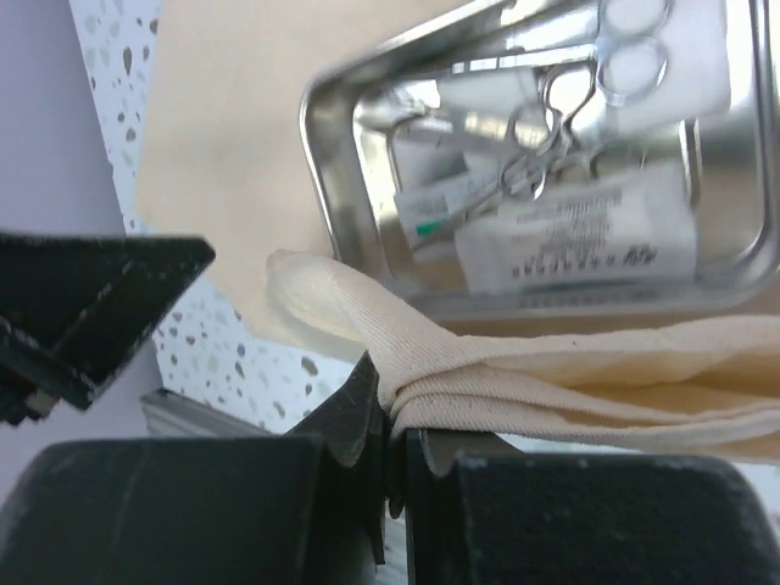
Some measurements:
The longest visible dimension of the barcode sticker near (627, 228) is 5 in.
For the barcode sticker near (627, 228), the width is 2 in.
Looking at the cloth near (516, 390) and the barcode sticker near (627, 228), the one further back is the barcode sticker.
